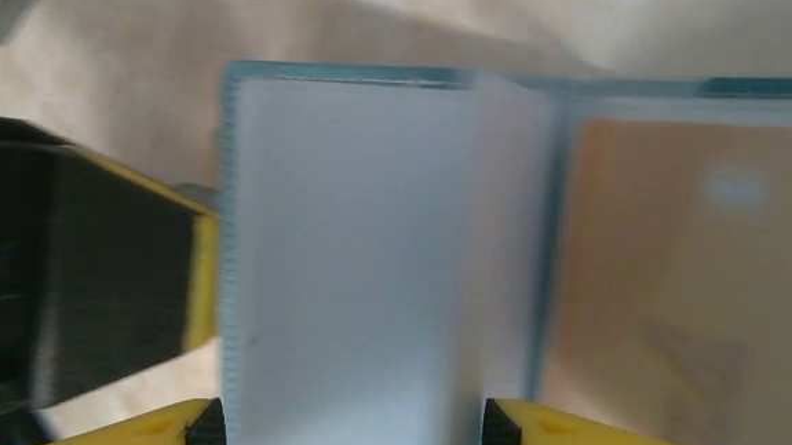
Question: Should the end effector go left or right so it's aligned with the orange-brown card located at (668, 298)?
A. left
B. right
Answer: B

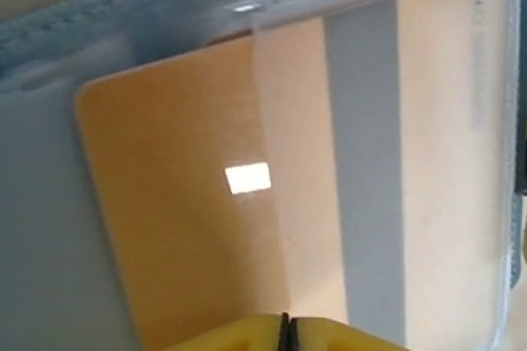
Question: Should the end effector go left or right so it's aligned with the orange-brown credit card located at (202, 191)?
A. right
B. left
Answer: B

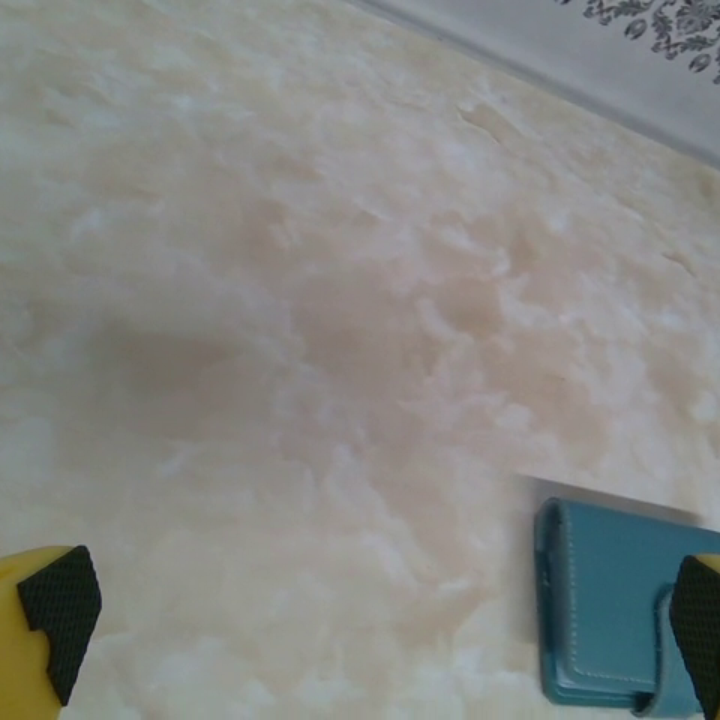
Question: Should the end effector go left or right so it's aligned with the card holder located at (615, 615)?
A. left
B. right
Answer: B

